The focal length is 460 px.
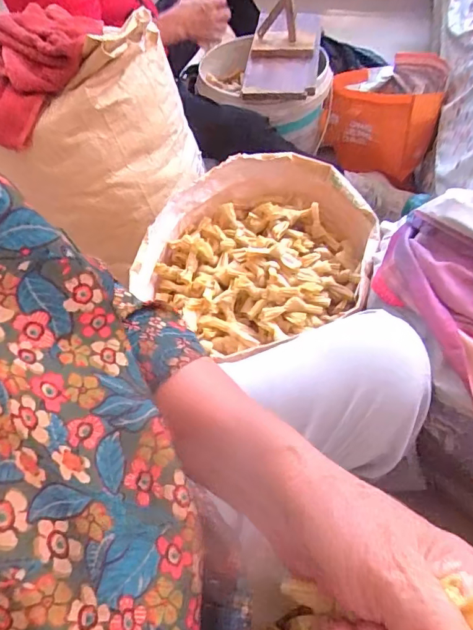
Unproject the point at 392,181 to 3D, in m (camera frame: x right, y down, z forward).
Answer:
(0.398, -0.339, 1.174)

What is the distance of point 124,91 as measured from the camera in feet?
2.31

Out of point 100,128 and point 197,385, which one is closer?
point 197,385

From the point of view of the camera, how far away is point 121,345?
0.18 m

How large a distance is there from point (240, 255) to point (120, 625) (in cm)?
56.4

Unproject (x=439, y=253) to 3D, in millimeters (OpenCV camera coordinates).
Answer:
(206, -62, 467)

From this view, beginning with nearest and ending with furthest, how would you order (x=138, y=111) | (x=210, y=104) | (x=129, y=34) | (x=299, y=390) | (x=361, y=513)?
1. (x=361, y=513)
2. (x=299, y=390)
3. (x=129, y=34)
4. (x=138, y=111)
5. (x=210, y=104)

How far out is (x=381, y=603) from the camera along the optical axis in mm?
177

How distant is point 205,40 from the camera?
1131 millimetres

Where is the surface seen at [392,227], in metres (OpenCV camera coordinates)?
(0.209, -0.118, 0.621)

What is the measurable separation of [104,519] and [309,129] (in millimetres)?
1119

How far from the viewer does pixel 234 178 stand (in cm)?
73.2

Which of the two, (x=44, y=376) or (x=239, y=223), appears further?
(x=239, y=223)

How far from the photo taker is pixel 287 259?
63.7 cm

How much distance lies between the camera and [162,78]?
0.76 metres

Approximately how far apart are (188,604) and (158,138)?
2.483ft

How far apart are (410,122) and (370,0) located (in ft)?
4.34

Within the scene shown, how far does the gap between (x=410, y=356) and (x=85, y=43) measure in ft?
1.96

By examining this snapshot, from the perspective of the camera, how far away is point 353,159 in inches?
48.73

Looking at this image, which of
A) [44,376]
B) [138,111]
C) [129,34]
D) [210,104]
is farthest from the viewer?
[210,104]

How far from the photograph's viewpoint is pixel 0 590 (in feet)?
0.40

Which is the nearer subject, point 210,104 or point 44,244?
point 44,244
